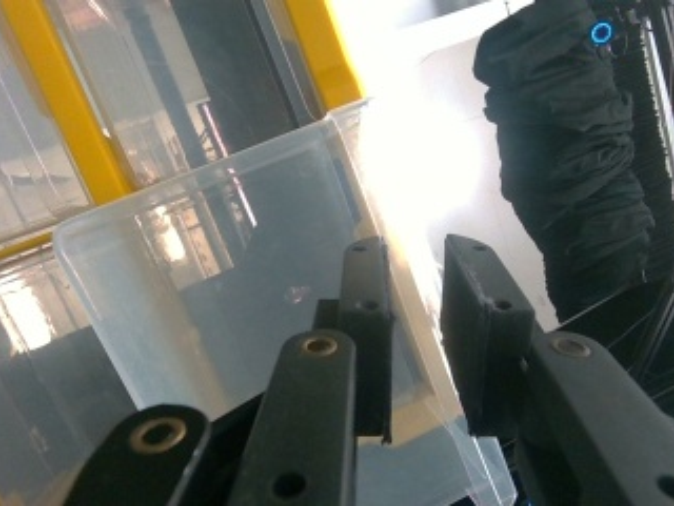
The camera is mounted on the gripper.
### Please determine whether the spot at 544,45 is closer to the camera than the spot at 53,66.
no

### Need depth of the spot at 215,117 from the camera. (Unit: centimetres) Number only.
19

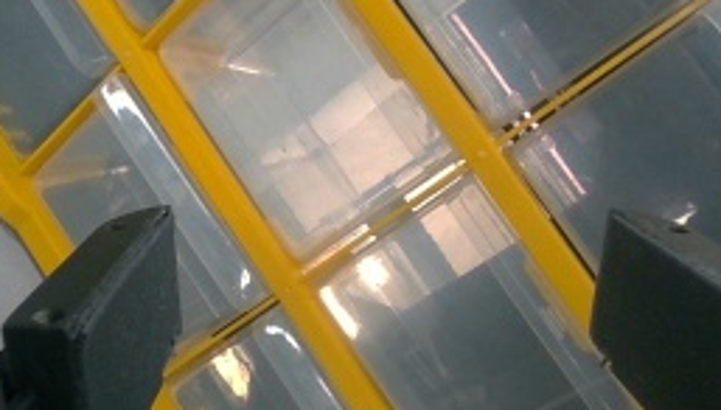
### Please determine whether the spot at 638,254 is closer to the camera than the spot at 388,130.
yes

### Need depth of the spot at 79,380 from the camera. (Unit: centimetres) Number only.
7

